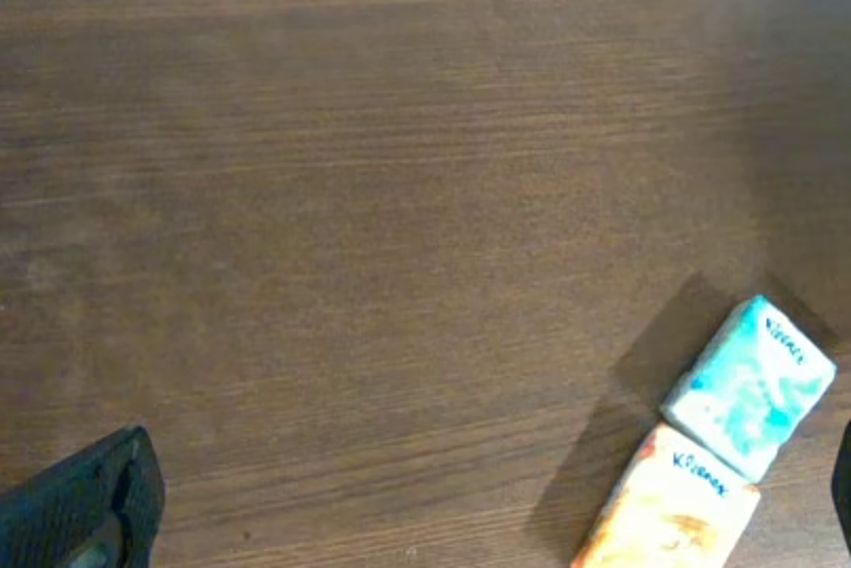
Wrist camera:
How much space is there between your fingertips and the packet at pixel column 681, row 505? approx 24.3 centimeters
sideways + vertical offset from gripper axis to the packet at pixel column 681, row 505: right 8.0 centimeters and down 17.6 centimeters
